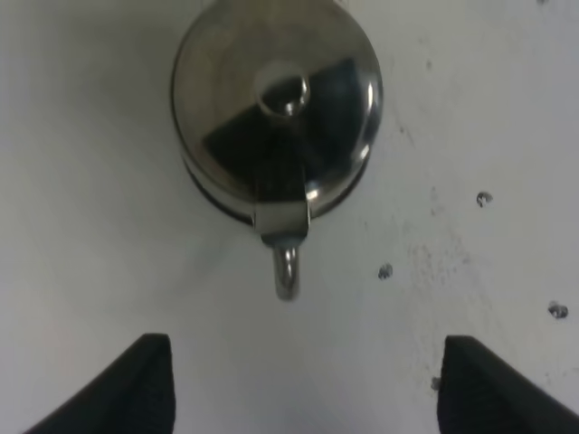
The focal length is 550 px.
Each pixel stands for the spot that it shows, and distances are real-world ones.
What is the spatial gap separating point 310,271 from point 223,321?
4.9cm

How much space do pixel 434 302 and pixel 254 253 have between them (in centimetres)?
9.1

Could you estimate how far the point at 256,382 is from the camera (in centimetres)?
26.7

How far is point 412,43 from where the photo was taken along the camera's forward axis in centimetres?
27.3

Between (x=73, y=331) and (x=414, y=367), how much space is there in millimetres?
167

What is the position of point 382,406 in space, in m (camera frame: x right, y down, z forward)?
(0.045, 0.093, 0.266)

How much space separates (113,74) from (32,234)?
0.089 m

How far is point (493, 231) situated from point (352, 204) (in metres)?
0.070

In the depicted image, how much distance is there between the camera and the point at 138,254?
0.895 ft

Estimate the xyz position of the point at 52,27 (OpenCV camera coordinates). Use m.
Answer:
(-0.118, -0.093, 0.277)

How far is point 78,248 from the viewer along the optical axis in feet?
0.896

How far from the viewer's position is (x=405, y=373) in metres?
0.267

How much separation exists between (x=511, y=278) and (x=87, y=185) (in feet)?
0.696

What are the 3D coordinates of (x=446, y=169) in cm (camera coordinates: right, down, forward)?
(7.8, -2.2, 27.1)

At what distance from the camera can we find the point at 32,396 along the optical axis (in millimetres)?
271

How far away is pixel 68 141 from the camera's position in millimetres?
275

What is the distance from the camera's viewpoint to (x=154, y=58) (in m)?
0.276

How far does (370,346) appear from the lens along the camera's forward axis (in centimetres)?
26.8
